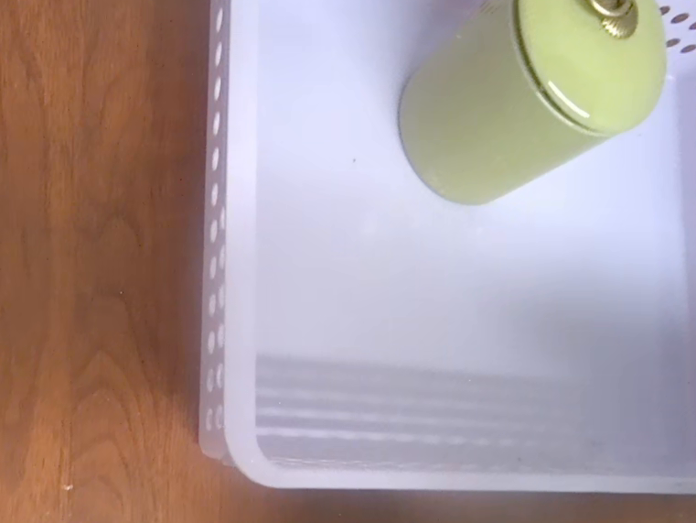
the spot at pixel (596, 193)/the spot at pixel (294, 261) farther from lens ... the spot at pixel (596, 193)
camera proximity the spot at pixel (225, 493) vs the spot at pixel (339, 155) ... the spot at pixel (225, 493)
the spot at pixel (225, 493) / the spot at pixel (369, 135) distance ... 7.3 inches
